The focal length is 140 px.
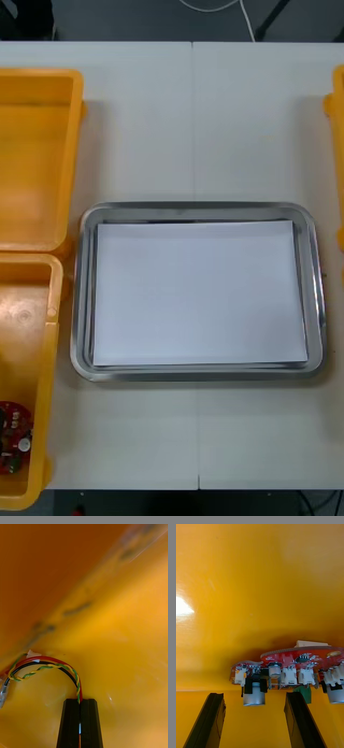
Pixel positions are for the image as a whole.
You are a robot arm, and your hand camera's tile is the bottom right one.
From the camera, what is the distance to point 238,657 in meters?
0.09

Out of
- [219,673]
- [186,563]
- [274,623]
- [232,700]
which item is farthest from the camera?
[232,700]

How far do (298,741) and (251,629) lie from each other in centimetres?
6.3

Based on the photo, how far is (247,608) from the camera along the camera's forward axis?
6.2 cm

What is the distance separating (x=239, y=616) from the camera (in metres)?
0.07

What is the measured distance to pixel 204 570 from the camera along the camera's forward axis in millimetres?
49

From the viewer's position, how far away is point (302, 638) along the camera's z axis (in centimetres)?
8.1

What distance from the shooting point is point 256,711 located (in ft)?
0.42

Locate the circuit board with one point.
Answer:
(291, 664)

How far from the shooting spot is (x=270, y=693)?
13.9 cm

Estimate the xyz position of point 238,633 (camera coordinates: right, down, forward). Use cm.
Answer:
(-1.0, 0.1, 7.4)

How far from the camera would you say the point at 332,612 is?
2.64 inches

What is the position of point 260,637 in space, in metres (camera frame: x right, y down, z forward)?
(0.002, 0.003, 0.078)

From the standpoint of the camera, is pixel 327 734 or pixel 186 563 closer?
pixel 186 563

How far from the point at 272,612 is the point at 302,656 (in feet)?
0.09

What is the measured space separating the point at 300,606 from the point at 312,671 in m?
0.04

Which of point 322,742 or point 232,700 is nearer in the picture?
point 322,742

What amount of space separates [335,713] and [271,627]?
12.1 cm
